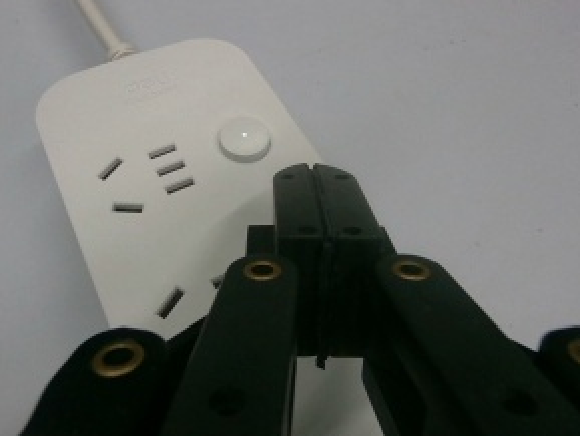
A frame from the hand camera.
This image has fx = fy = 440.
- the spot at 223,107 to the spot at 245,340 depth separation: 6.9 centimetres
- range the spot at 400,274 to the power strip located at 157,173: 7.0 centimetres
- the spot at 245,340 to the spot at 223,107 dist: 8.6 centimetres
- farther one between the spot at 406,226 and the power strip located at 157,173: the spot at 406,226
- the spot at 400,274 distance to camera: 7.6 centimetres
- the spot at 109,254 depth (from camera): 10.3 centimetres
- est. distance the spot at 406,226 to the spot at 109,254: 10.0 centimetres
